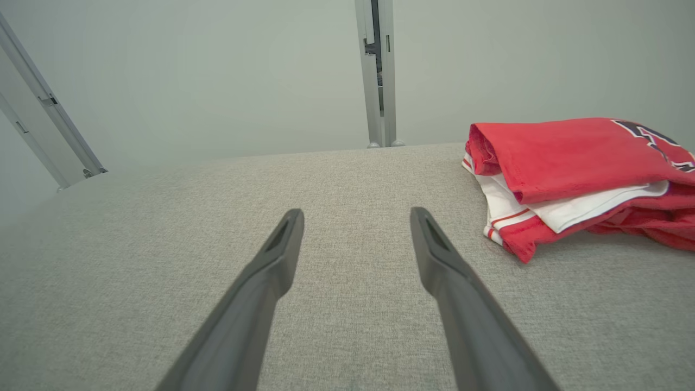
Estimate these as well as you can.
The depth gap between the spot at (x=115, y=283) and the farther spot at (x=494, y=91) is 38.6 cm.
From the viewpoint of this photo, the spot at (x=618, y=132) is 25.4 cm away.
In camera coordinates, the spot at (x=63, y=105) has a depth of 81.5 cm.
